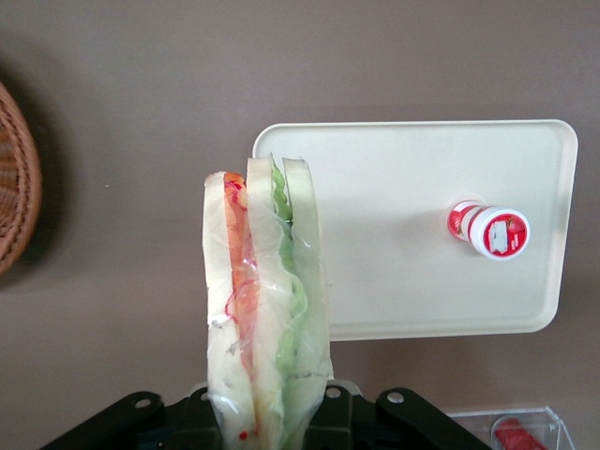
Camera-wise, the sandwich at (267, 309) or the spot at (562, 283), which is closer?
The sandwich at (267, 309)
Depth reading at the spot at (154, 115) in metres?
Approximately 0.403 m
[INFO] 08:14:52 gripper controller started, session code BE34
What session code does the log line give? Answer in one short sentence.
The session code is BE34.
Can you measure the spot at (18, 311) to the sandwich at (267, 309) in metres?
Approximately 0.473 m
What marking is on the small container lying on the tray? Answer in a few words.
Red and white label
Tell me the distance between the spot at (337, 72) and the spot at (402, 174). Measure in metres.
Approximately 0.137 m
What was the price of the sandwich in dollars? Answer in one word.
Unknown
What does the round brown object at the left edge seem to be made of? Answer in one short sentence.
It seems to be made of woven wicker.
